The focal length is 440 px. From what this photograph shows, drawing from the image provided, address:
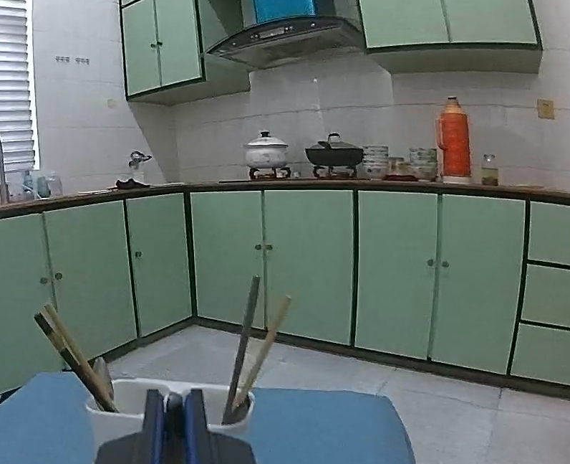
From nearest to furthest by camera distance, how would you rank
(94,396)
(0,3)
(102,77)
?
(94,396) → (0,3) → (102,77)

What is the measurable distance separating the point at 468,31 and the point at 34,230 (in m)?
1.920

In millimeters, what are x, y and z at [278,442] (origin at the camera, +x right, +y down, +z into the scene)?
(1, 253, 494)

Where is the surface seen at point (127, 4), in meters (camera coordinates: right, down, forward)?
(-0.887, -1.478, 2.405)

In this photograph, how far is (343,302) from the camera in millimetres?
1939

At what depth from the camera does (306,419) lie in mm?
548

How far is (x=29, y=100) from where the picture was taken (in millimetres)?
1969

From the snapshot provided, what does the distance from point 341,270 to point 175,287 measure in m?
0.892

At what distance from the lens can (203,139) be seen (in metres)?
2.837

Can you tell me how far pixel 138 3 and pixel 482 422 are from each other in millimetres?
2772

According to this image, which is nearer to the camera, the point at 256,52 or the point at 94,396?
the point at 94,396

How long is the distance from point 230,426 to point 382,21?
183.5 cm

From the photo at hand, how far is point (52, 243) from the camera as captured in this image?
157.4cm

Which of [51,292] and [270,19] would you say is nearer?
[51,292]

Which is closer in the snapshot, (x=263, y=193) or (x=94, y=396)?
(x=94, y=396)

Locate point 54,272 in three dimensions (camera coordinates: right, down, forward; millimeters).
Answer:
(-916, 149, 1581)

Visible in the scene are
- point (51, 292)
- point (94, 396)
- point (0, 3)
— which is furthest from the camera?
point (0, 3)

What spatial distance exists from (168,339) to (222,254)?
0.521 m

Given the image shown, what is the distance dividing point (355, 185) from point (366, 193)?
5.7 cm

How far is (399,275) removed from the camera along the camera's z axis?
178.5cm

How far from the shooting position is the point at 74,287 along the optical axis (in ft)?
5.487

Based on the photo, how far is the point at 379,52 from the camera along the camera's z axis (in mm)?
1797

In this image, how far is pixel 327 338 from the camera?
6.563 feet
